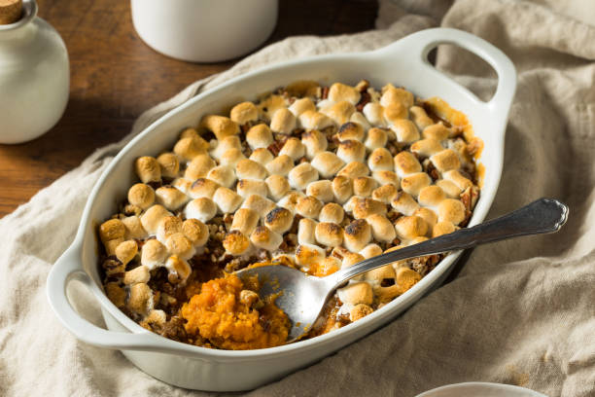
Query: Could you estimate how far the spot at pixel x=534, y=213 is from the camera? Tell me briefly.
Result: Depth: 68.1 centimeters.
Query: what is distance between the silver serving spoon located at x=321, y=289 and the spoon handle located at x=471, y=235
Tell me briefly.
Result: Around 9.4 centimeters.
Query: I need to know if the casserole dish handle located at x=87, y=328 is closer than 26 centimeters to the camera.
Result: no
